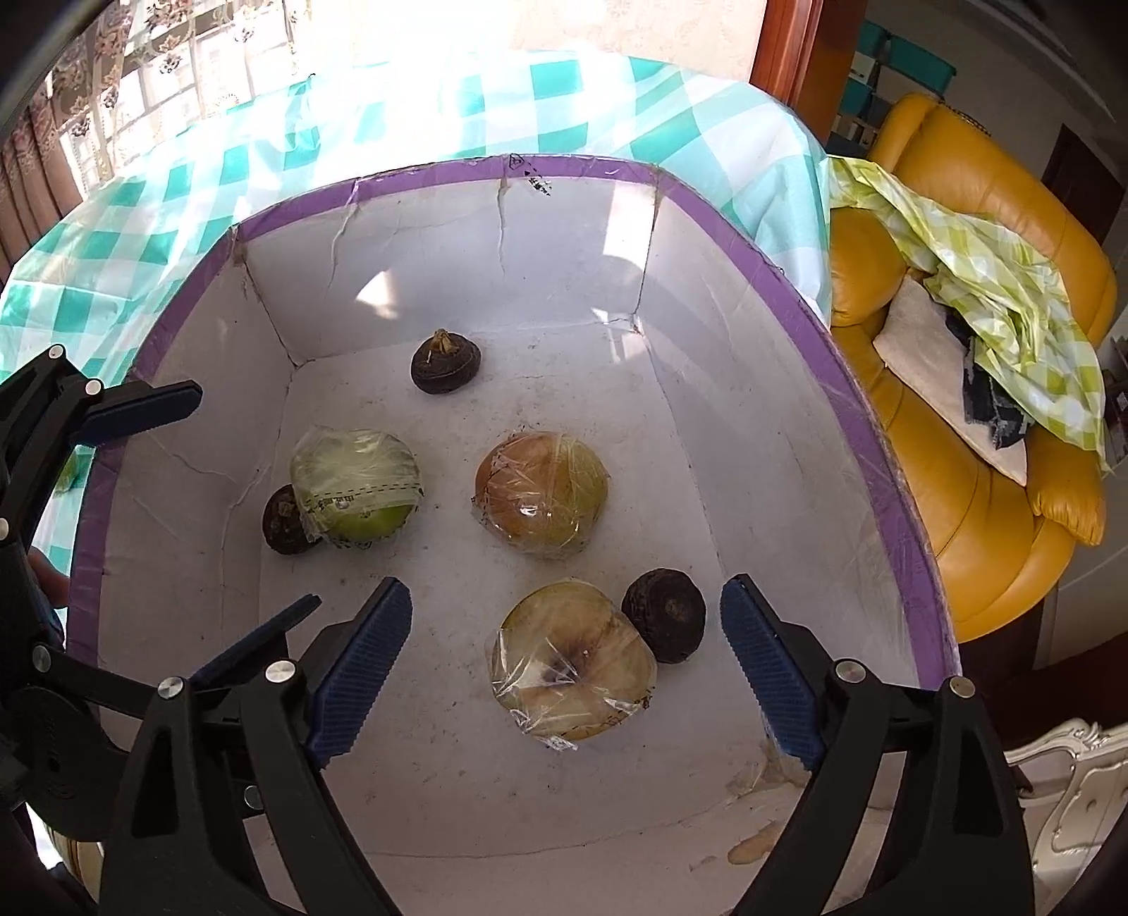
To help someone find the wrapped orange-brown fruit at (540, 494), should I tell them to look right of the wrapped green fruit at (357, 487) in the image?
yes
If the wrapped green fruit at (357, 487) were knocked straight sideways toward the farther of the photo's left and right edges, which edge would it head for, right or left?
right
